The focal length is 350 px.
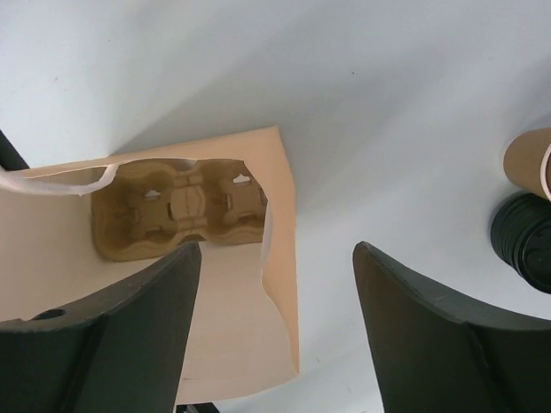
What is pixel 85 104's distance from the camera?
1.335 ft

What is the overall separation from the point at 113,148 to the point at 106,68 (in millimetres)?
91

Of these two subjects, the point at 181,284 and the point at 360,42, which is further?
the point at 360,42

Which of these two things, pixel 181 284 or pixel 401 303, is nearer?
pixel 401 303

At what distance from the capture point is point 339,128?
1.307ft

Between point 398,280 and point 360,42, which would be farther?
point 360,42

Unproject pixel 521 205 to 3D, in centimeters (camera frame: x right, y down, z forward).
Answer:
(27.2, -0.1, 37.7)

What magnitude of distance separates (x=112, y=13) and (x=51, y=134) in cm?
15.9

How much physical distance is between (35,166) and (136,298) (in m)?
0.439

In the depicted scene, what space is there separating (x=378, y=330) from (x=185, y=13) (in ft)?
1.281

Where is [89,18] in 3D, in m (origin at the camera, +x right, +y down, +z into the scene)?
(-0.208, -0.211, 0.387)

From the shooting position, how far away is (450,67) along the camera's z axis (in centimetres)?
37.8

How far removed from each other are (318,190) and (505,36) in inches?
10.29

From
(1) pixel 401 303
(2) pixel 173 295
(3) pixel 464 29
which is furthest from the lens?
(3) pixel 464 29

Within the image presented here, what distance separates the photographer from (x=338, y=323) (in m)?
0.450

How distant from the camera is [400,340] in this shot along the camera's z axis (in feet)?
0.312

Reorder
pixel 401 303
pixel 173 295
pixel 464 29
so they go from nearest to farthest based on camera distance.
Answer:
pixel 401 303
pixel 173 295
pixel 464 29

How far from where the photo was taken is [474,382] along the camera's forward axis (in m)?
0.060

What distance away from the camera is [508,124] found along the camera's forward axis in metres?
0.387

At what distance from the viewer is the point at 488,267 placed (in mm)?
424

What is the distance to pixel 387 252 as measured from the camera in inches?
16.77

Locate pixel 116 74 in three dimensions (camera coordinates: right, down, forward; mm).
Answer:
(-182, -152, 398)

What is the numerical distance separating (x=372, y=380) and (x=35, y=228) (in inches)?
17.16
